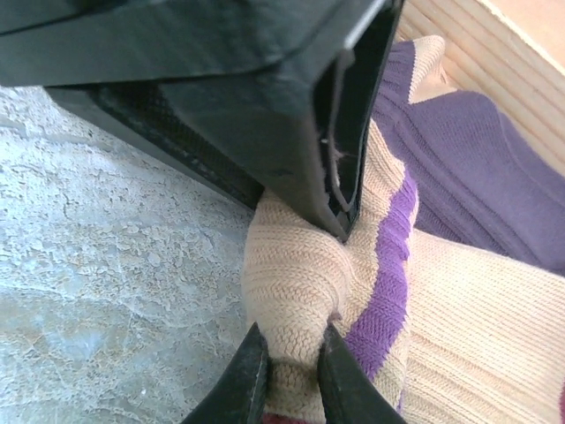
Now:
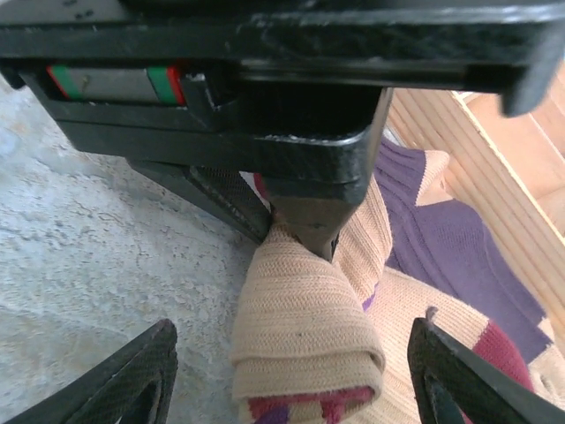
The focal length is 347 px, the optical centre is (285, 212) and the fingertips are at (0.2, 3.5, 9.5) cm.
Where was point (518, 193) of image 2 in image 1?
[537, 63]
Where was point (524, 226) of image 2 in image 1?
[552, 102]
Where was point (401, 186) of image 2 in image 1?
[387, 85]
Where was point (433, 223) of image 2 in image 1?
[433, 119]
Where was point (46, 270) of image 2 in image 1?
out of view
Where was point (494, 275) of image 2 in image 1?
[522, 169]
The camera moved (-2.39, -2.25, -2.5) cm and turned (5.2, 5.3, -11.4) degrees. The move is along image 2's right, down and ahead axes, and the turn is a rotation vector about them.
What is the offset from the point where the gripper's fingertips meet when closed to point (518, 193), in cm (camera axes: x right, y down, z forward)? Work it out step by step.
Same point in image 1: (537, 63)
Lens distortion: small
With the camera's turn undone = (537, 63) rotated by (-5.2, -5.3, 11.4) degrees = (504, 151)
Disparity in y = 151 − 193 = -42 px
Pixels from centre = 151 − 212 = -61 px
Depth = (focal length × move down − pixels from centre × move ahead) / disparity = (347 × (-2.25) − (-61) × (-2.5)) / (-42) = (-780.75 − 152.5) / (-42) = -933.25 / (-42) = 22.2 cm
Right of the camera ≈ 15.1 cm
Down from the camera ≈ -1.2 cm
From the fingertips = (right, down, depth) − fingertips = (15.1, -1.2, 22.2) − (0.2, 3.5, 9.5) = (14.9, -4.7, 12.7) cm
Between the fingers? no
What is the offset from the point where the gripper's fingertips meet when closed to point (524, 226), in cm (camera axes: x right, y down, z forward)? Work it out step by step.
Same point in image 1: (552, 102)
Lens distortion: small
With the camera's turn undone = (552, 102) rotated by (-5.2, -5.3, 11.4) degrees = (512, 188)
Disparity in y = 188 − 226 = -38 px
Pixels from centre = 188 − 212 = -24 px
Depth = (focal length × move down − pixels from centre × move ahead) / disparity = (347 × (-2.25) − (-24) × (-2.5)) / (-38) = (-780.75 − 60) / (-38) = -840.75 / (-38) = 22.1 cm
Right of the camera ≈ 15.5 cm
Down from the camera ≈ 0.9 cm
From the fingertips = (right, down, depth) − fingertips = (15.5, 0.9, 22.1) − (0.2, 3.5, 9.5) = (15.3, -2.6, 12.6) cm
Between the fingers? no
